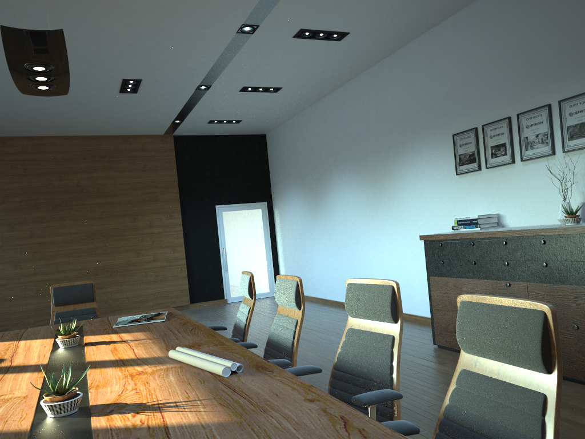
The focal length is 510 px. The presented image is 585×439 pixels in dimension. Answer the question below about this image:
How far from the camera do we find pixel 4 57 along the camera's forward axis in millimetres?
5796

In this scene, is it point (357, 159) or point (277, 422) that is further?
point (357, 159)

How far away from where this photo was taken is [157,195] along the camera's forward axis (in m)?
10.5

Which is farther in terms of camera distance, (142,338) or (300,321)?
(142,338)

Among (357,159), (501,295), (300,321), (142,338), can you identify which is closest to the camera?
(300,321)

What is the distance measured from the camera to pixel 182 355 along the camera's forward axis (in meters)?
2.53

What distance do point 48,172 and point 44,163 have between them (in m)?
0.18

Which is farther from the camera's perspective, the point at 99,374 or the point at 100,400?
the point at 99,374

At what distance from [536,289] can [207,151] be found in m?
8.21

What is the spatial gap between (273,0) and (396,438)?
472 centimetres

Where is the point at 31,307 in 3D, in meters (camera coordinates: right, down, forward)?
(-4.93, 1.23, 9.57)

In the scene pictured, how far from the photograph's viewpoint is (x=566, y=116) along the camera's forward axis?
182 inches

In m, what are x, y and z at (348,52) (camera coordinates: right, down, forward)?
(0.75, -2.53, 6.73)

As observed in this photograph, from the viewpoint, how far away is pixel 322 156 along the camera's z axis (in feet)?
30.0

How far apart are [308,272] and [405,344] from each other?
4579 mm

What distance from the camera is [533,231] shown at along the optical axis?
4.18 m

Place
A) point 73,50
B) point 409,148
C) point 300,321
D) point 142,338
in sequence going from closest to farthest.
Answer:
point 300,321 → point 142,338 → point 73,50 → point 409,148

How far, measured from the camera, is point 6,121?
27.7 feet

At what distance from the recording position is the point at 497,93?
535 centimetres

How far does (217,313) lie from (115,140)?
406cm

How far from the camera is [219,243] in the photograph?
1112 cm

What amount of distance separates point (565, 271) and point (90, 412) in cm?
359

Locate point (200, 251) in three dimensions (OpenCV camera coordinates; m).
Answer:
(-1.98, 0.19, 10.95)
